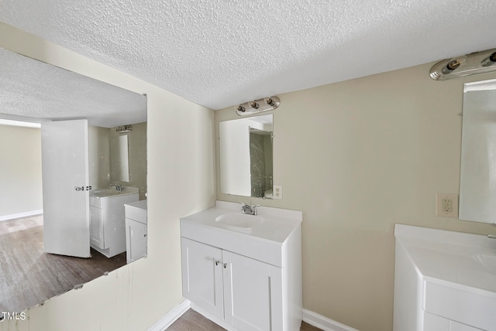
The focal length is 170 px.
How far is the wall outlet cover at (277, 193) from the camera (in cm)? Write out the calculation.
Edges: (277, 185), (277, 199)
True size: about 13.7 cm
Apparent size = 199 - 185 = 14 px
Depth = focal length * true size / apparent size = 170 * 13.7 / 14 = 166.4 cm
